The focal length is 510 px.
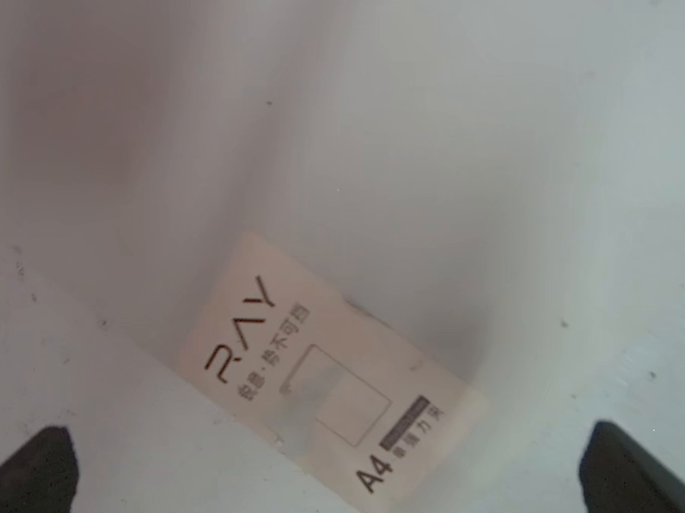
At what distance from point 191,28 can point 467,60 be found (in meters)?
0.071

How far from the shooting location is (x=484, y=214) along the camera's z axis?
130 mm

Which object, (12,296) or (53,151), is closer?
(53,151)

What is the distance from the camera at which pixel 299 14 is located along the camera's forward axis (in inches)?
4.64

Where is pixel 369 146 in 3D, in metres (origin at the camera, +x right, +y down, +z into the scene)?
(0.007, -0.027, 0.129)

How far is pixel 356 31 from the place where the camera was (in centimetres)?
11.6

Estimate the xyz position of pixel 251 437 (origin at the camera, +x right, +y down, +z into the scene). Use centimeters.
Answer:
(-3.4, 6.0, 19.7)

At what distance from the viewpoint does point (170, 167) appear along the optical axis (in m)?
0.147

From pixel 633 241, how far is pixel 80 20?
155 mm

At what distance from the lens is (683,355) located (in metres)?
0.141

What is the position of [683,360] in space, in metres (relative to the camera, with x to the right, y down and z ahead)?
(0.088, 0.024, 0.142)

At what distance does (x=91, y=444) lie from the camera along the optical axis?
0.227 metres

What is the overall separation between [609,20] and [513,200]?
0.043 meters

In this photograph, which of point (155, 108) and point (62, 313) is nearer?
point (155, 108)

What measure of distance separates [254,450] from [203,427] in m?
0.021

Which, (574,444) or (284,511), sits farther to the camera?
(284,511)

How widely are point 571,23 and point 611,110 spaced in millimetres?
20

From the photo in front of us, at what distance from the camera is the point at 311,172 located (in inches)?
5.36

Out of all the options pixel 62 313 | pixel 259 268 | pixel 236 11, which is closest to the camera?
pixel 236 11

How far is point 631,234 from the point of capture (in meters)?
0.125

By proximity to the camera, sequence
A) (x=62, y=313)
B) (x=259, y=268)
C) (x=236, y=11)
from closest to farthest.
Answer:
(x=236, y=11) < (x=259, y=268) < (x=62, y=313)

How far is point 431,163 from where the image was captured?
127 mm
